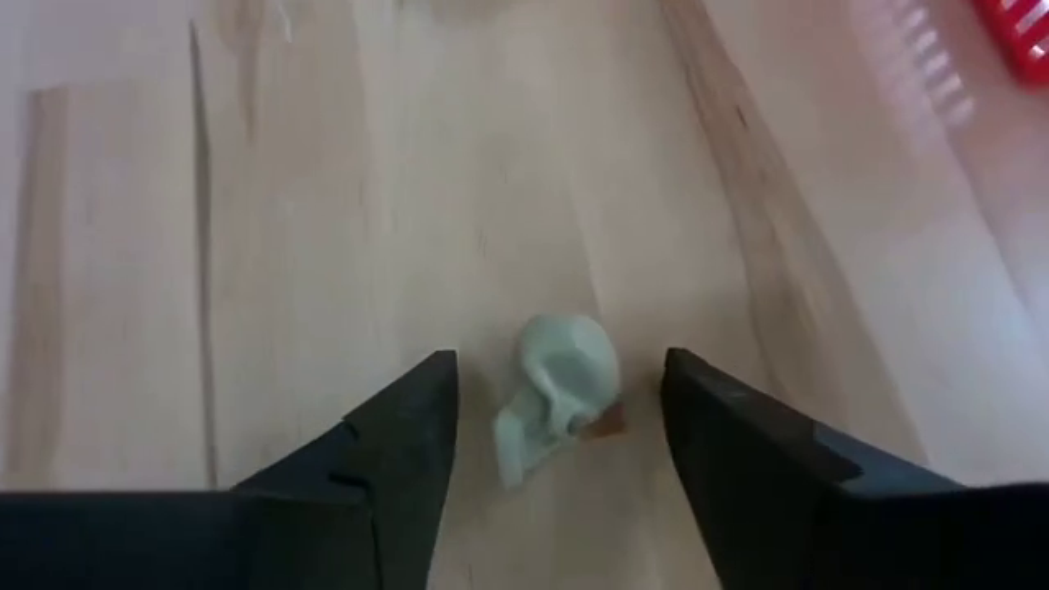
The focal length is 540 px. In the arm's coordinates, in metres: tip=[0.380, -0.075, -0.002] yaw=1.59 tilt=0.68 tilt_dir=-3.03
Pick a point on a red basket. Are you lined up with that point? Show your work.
Red basket: at (1021, 49)
Spot straight below the gripper: (574, 384)
Gap right in the picture ≈ 0.103 m
Gap up in the picture ≈ 0.074 m
Picture right, in the arm's axes = (cos(yaw), sin(yaw)) = (cos(1.59), sin(1.59)) = (-0.019, 1.000)
Picture up, in the arm's axes = (-sin(yaw), cos(yaw)) = (-1.000, -0.019)
Move = gap right × picture right + gap up × picture up = 0.103 × (-0.019, 1.000) + 0.074 × (-1.000, -0.019) = (-0.076, 0.102) m
Target = tip + move = (0.380, -0.075) + (-0.076, 0.102) = (0.304, 0.027) m
Length of the move = √((-0.076)² + 0.102²) = 0.127 m
Lined up (within 0.02 m)? 0.127 ≥ 0.02, so no
